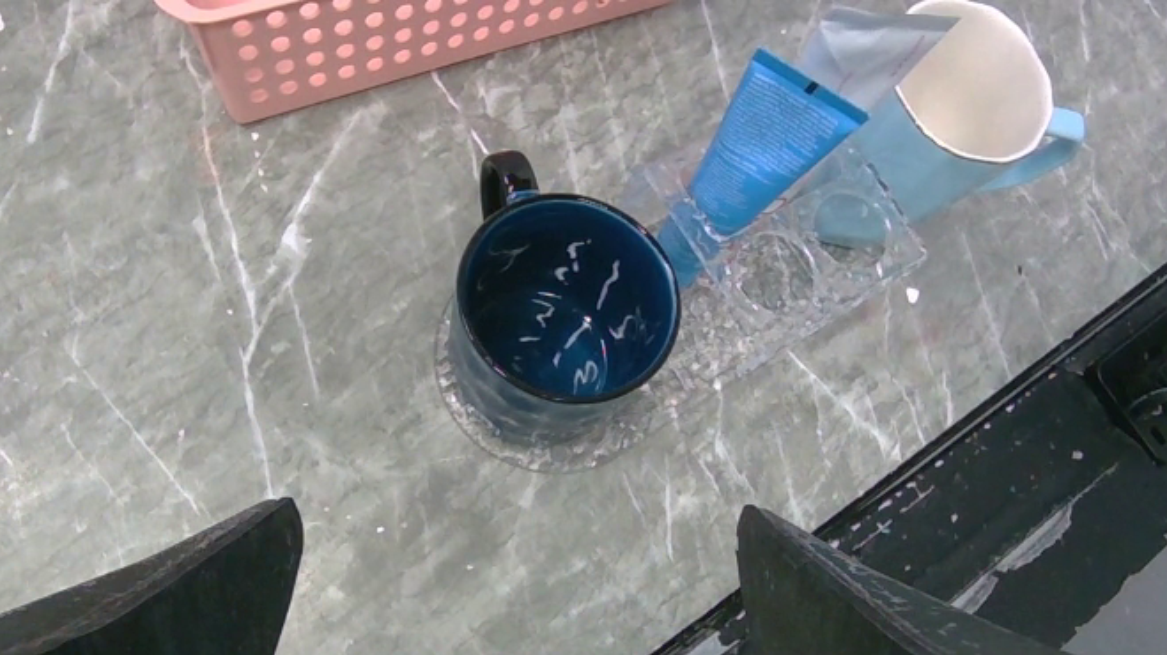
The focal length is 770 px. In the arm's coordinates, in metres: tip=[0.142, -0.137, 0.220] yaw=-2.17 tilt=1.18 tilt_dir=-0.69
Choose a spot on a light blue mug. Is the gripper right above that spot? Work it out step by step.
Light blue mug: pixel (969, 131)
Spot straight below the gripper: (434, 592)
Error right in the image ≈ 0.240 m
Error up in the image ≈ 0.220 m
Image right, in the arm's axes = (cos(yaw), sin(yaw)) = (cos(-2.17), sin(-2.17)) = (-0.564, -0.826)
Image up, in the arm's axes = (-sin(yaw), cos(yaw)) = (0.826, -0.564)
Move = error right * image right + error up * image up = 0.240 * (-0.564, -0.826) + 0.220 * (0.826, -0.564) = (0.046, -0.322) m
New position = tip + move = (0.142, -0.137) + (0.046, -0.322) = (0.188, -0.459) m
Length of the move = sqrt(0.046^2 + (-0.322)^2) = 0.325 m
Lined up (within 0.02 m)? 0.325 >= 0.02, so no
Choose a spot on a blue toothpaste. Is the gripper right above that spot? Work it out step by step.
Blue toothpaste: pixel (785, 124)
Spot straight below the gripper: (434, 592)
Error right in the image ≈ 0.108 m
Error up in the image ≈ 0.161 m
Image right, in the arm's axes = (cos(yaw), sin(yaw)) = (cos(-2.17), sin(-2.17)) = (-0.564, -0.826)
Image up, in the arm's axes = (-sin(yaw), cos(yaw)) = (0.826, -0.564)
Move = error right * image right + error up * image up = 0.108 * (-0.564, -0.826) + 0.161 * (0.826, -0.564) = (0.072, -0.180) m
New position = tip + move = (0.142, -0.137) + (0.072, -0.180) = (0.214, -0.317) m
Length of the move = sqrt(0.072^2 + (-0.180)^2) = 0.194 m
Lined up (within 0.02 m)? 0.194 >= 0.02, so no
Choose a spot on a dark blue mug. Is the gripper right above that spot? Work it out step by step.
Dark blue mug: pixel (567, 287)
Spot straight below the gripper: (434, 592)
Error right in the image ≈ 0.052 m
Error up in the image ≈ 0.138 m
Image right, in the arm's axes = (cos(yaw), sin(yaw)) = (cos(-2.17), sin(-2.17)) = (-0.564, -0.826)
Image up, in the arm's axes = (-sin(yaw), cos(yaw)) = (0.826, -0.564)
Move = error right * image right + error up * image up = 0.052 * (-0.564, -0.826) + 0.138 * (0.826, -0.564) = (0.085, -0.121) m
New position = tip + move = (0.142, -0.137) + (0.085, -0.121) = (0.227, -0.258) m
Length of the move = sqrt(0.085^2 + (-0.121)^2) = 0.148 m
Lined up (within 0.02 m)? 0.148 >= 0.02, so no
